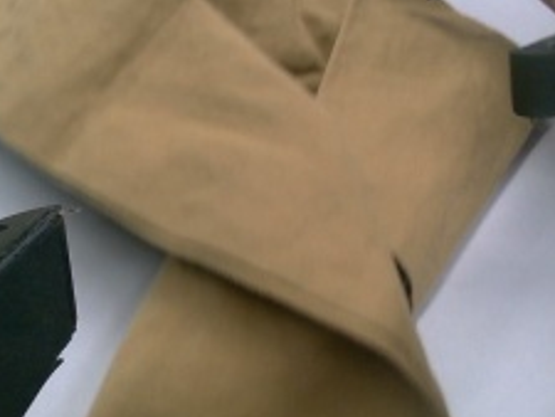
Which of the spot at (309, 403) and the spot at (102, 280) is the camera farther from?
The spot at (102, 280).

What distance is there between the spot at (72, 410) and the spot at (156, 161)?
roughly 6.6 centimetres

Find the depth of the spot at (247, 144).
I'd estimate 14.3 centimetres.

Which one's further back, the spot at (173, 53) or the spot at (156, 161)?
The spot at (173, 53), it's more distant.

So which is further, the spot at (72, 410) or the spot at (469, 215)?
The spot at (469, 215) is farther.

